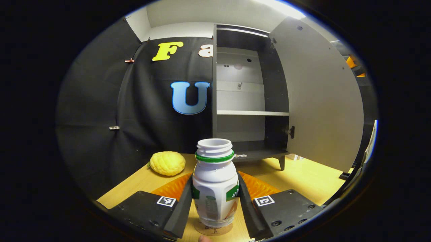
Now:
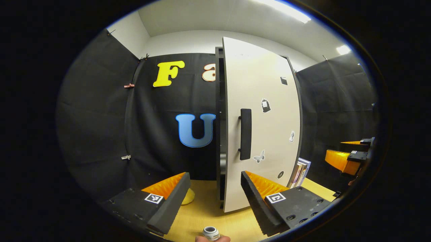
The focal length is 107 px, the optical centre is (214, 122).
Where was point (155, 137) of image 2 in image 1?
[147, 105]
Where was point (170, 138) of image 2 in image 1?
[163, 105]
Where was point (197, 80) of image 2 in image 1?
[194, 55]
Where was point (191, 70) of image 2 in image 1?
[189, 48]
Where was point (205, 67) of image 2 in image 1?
[202, 46]
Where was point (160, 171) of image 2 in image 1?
[149, 145]
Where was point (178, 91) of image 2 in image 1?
[175, 64]
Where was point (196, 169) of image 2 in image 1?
[187, 141]
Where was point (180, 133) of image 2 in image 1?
[174, 99]
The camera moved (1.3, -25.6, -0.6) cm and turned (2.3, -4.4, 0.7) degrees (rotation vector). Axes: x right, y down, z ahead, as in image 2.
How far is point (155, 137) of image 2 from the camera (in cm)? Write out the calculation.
In image 1: (147, 105)
Lens distortion: too large to triangulate
Estimated depth ≈ 78.8 cm
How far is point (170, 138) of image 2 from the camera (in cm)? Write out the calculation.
In image 1: (163, 105)
Lens distortion: too large to triangulate
Estimated depth ≈ 80.9 cm
